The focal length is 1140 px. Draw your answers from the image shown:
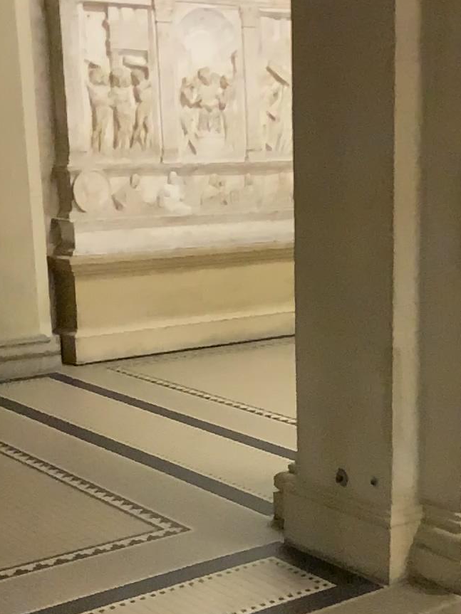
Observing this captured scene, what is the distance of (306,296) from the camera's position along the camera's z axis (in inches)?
164

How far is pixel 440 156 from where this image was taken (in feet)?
12.5

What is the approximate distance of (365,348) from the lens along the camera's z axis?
4.03 meters

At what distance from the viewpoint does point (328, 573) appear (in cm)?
402

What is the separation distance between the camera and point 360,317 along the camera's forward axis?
4.03 metres

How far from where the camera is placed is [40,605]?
150 inches

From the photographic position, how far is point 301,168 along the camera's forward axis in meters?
4.06
